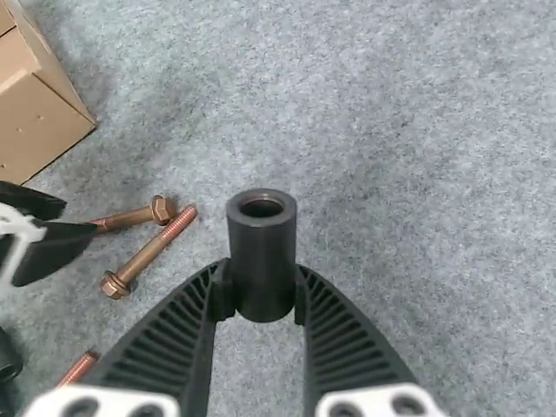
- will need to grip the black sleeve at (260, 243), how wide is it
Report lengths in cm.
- 1.9 cm
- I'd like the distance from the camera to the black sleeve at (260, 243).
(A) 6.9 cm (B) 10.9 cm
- B
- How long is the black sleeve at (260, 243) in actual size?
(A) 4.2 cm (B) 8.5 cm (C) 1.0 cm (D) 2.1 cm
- A
